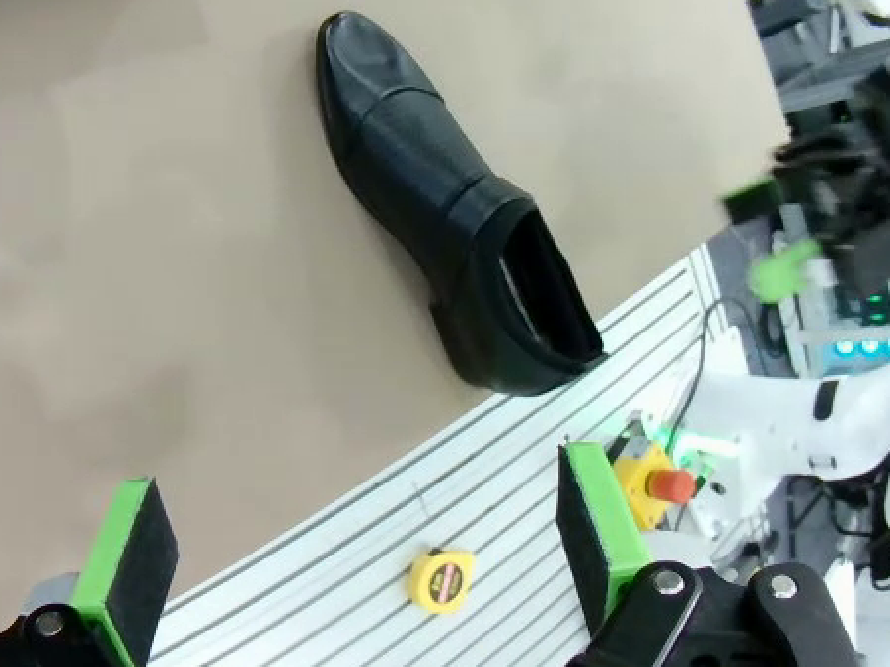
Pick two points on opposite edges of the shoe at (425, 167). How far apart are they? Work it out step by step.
True size ≈ 26.9 cm
Edges: (336, 14), (554, 387)
Size in the image = √((554 - 336)² + (387 - 14)²) = 432 px
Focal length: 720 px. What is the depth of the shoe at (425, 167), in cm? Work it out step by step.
Depth = focal length · true size / size in the image = 720 · 26.9 / 432 = 44.8 cm
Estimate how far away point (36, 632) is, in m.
0.094
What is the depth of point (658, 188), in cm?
62.0
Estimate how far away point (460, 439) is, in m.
0.657
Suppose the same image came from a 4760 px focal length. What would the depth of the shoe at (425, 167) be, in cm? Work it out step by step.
Depth = focal length · true size / size in the image = 4760 · 26.9 / 432 = 296.4 cm
